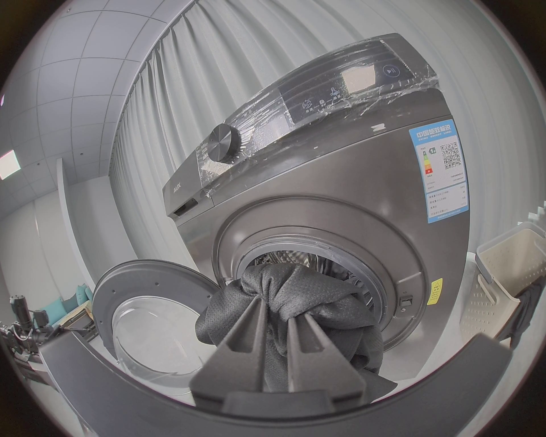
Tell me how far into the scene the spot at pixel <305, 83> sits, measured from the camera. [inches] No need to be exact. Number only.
5
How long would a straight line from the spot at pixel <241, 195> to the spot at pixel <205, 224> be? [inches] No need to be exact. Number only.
5
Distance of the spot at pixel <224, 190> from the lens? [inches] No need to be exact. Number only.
10
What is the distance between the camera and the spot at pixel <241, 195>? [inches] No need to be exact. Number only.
9
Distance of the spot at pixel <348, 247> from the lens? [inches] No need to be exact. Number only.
8
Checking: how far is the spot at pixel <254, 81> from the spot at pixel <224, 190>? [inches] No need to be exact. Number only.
33
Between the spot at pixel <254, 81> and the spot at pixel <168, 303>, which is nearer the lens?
spot at pixel <168, 303>
